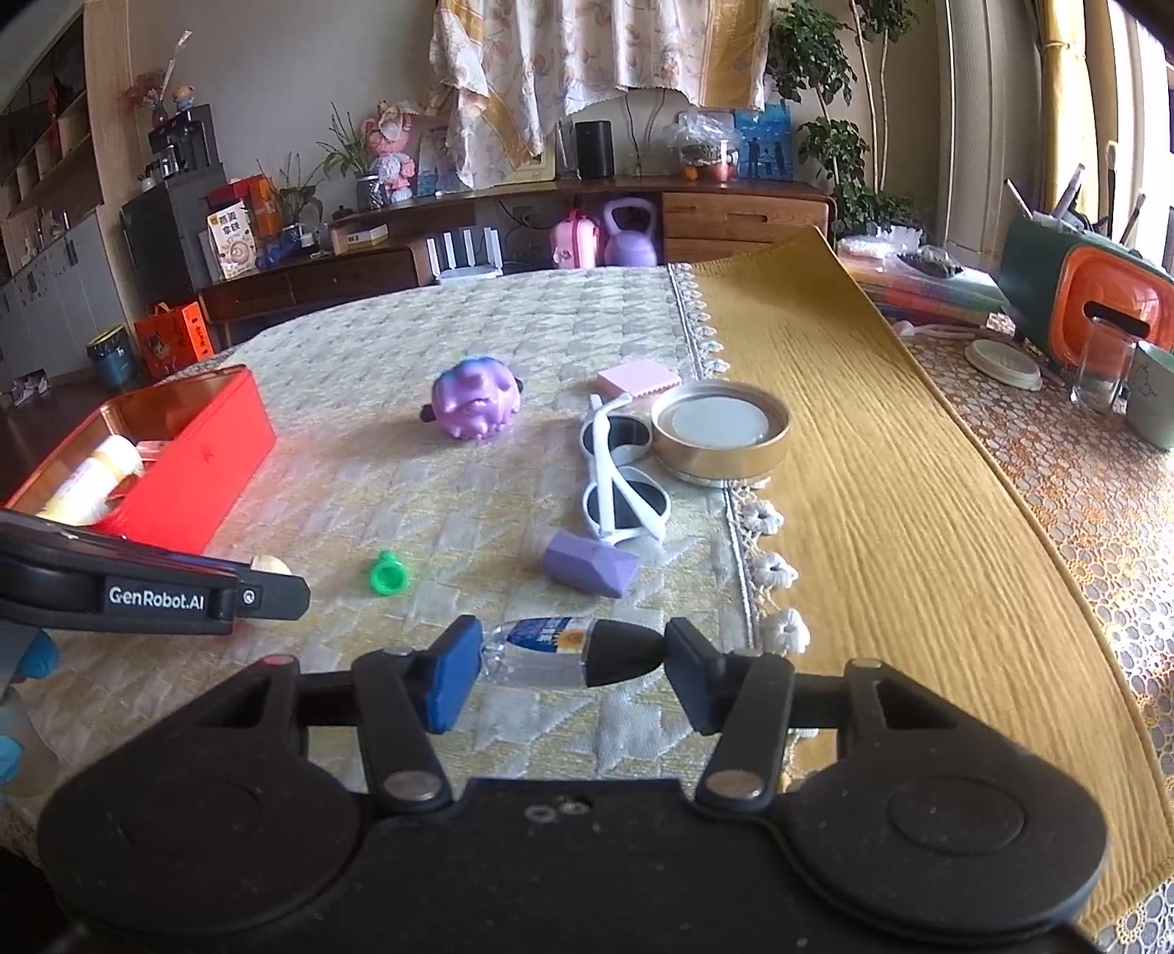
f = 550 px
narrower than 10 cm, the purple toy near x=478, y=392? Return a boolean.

True

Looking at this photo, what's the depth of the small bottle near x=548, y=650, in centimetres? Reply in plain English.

The z-distance from the camera to the small bottle near x=548, y=650 is 13.7 cm.

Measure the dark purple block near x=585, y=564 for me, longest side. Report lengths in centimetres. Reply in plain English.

Measured along its longest side, the dark purple block near x=585, y=564 is about 3.7 cm.

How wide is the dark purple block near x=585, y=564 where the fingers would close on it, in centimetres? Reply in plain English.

The dark purple block near x=585, y=564 measures 2.2 cm across.

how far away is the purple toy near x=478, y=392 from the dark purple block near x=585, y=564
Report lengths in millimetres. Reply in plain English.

From the dark purple block near x=585, y=564 to the purple toy near x=478, y=392 it is 133 mm.

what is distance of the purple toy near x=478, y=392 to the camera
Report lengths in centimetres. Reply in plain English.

From the viewpoint of this photo, the purple toy near x=478, y=392 is 30.2 cm away.

